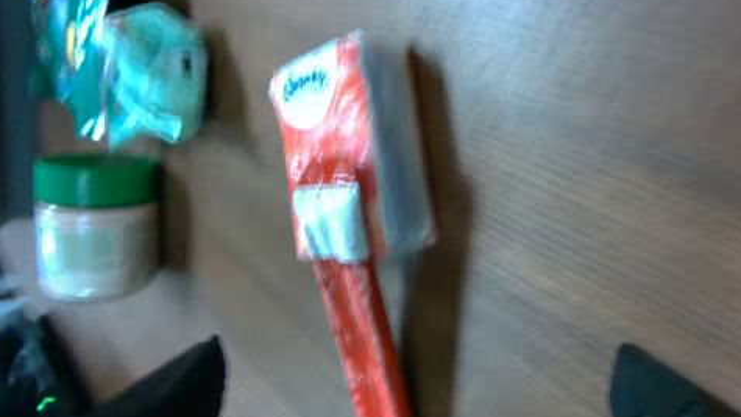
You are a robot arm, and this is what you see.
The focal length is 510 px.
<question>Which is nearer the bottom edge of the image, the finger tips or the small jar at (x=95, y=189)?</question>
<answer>The finger tips.</answer>
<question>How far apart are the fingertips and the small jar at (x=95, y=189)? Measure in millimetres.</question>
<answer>272 mm.</answer>
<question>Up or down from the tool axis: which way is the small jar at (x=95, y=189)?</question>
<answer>Down.</answer>
